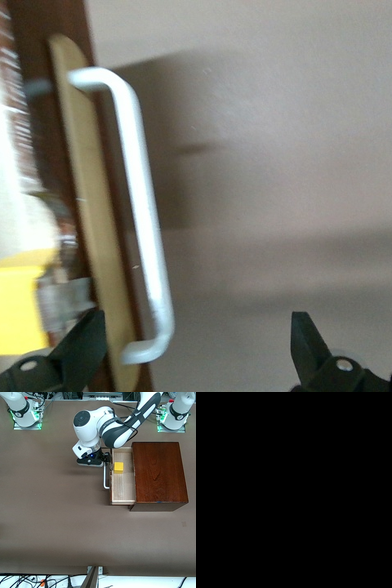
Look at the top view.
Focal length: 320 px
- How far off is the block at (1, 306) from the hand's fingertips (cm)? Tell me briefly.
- About 10.9 cm from the block at (1, 306).
